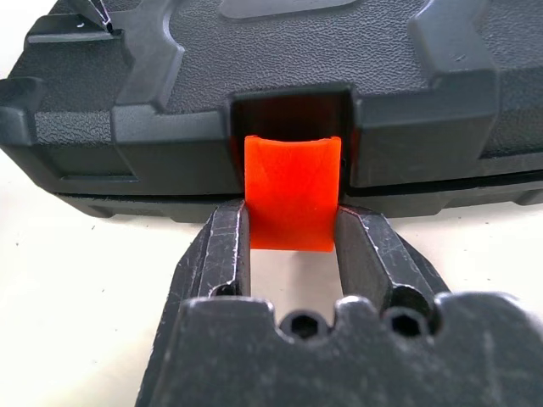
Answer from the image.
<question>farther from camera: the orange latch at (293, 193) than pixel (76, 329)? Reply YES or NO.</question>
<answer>NO</answer>
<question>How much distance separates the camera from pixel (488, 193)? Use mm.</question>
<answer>roughly 123 mm</answer>
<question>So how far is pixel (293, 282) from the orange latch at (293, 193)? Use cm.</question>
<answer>roughly 4.1 cm</answer>
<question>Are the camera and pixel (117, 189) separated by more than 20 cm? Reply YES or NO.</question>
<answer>NO</answer>
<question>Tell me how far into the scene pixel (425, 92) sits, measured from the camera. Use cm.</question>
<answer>roughly 9.2 cm</answer>
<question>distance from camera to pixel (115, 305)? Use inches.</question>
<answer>roughly 5.4 in</answer>
